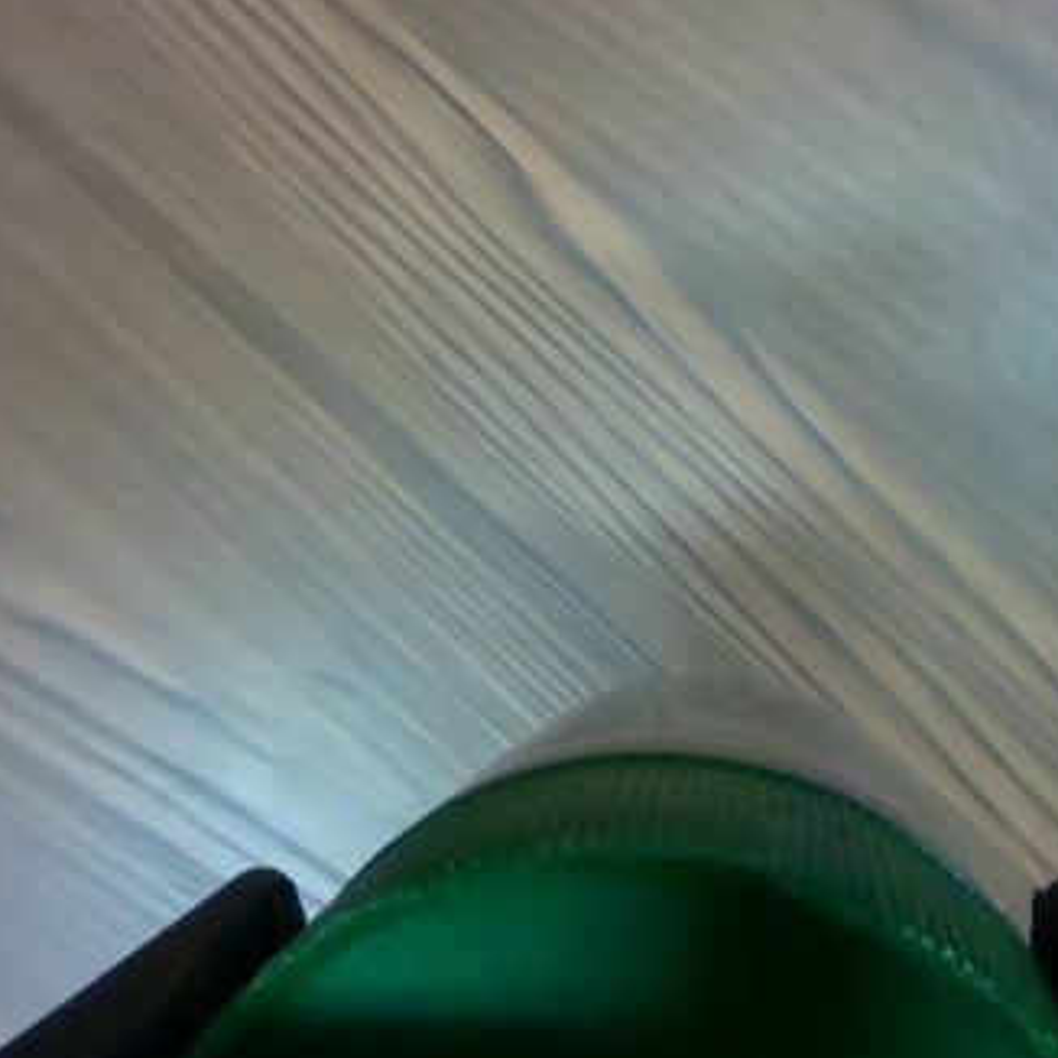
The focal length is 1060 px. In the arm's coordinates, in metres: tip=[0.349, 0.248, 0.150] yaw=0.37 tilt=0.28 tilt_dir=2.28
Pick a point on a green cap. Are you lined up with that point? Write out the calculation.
Green cap: at (657, 942)
Spot straight below the gripper: (745, 583)
Offset right in the image ~ 0.001 m
Offset up in the image ~ 0.014 m (measured parallel to the ground, though from here the point appears below the landing spot)
Image right, in the arm's axes = (cos(yaw), sin(yaw)) = (cos(0.37), sin(0.37)) = (0.932, 0.362)
Image up, in the arm's axes = (-sin(yaw), cos(yaw)) = (-0.362, 0.932)
Move = offset right * image right + offset up * image up = 0.001 * (0.932, 0.362) + 0.014 * (-0.362, 0.932) = (-0.004, 0.013) m
Goal = tip + move = (0.349, 0.248) + (-0.004, 0.013) = (0.345, 0.261) m
Distance to move = sqrt((-0.004)**2 + 0.013**2) = 0.014 m
Lined up (within 0.02 m)? 0.014 < 0.02, so yes
